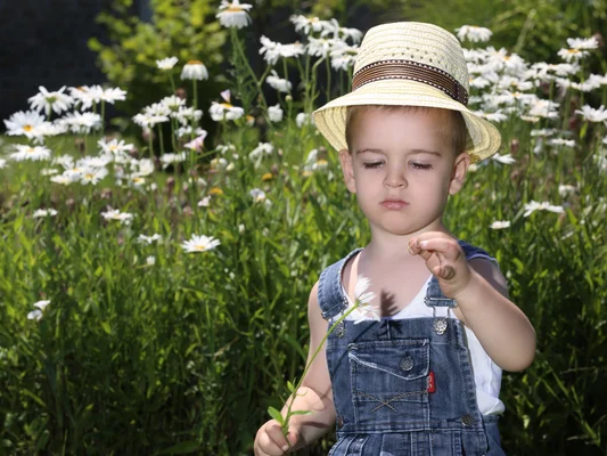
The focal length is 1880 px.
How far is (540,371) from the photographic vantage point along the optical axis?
582 cm

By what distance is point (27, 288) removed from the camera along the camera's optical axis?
564 centimetres

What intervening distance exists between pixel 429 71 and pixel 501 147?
9.85 ft

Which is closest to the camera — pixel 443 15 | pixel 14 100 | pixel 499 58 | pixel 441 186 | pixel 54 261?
pixel 441 186

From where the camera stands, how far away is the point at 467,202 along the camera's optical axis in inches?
249

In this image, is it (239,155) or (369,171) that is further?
(239,155)

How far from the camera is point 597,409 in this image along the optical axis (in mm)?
5908

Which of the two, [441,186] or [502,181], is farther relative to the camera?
[502,181]

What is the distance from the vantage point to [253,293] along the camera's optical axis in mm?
5697

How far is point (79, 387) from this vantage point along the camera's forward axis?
568 centimetres

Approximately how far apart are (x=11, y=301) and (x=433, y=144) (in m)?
2.54

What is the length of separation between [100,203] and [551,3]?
958 cm

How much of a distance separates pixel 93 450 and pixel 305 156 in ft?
4.56

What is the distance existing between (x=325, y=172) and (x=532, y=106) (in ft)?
2.91

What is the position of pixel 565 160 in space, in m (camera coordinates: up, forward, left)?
(0.32, 8.80, -1.23)

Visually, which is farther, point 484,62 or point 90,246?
point 484,62

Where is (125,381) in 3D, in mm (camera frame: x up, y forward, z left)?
(-456, 5594, 529)

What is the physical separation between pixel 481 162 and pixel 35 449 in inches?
72.6

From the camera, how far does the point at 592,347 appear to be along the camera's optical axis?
5.73 metres

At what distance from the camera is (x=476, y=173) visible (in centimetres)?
648

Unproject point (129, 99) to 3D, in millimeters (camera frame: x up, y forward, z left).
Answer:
(1160, 17008, 1578)

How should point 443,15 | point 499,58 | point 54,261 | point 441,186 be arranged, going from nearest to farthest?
point 441,186 < point 54,261 < point 499,58 < point 443,15

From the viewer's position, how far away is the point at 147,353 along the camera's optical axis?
554 cm
